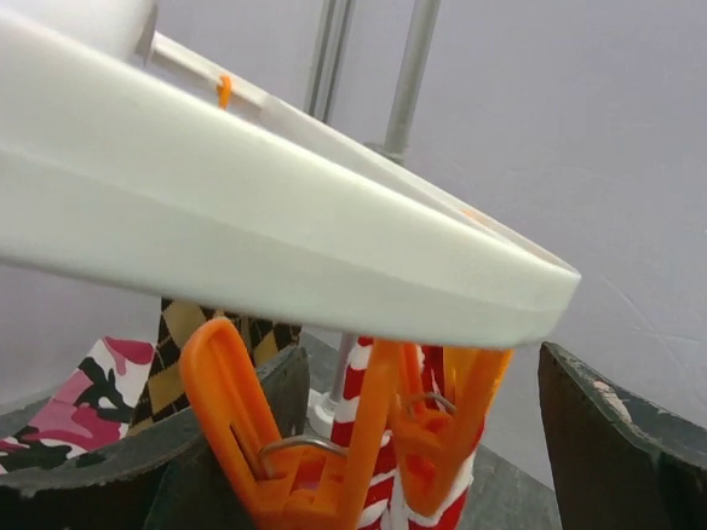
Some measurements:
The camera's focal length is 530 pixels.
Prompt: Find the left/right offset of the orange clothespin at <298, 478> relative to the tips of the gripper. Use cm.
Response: 2.2 to the left

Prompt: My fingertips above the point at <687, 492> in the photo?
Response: yes

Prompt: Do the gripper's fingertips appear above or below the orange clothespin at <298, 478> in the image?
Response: above

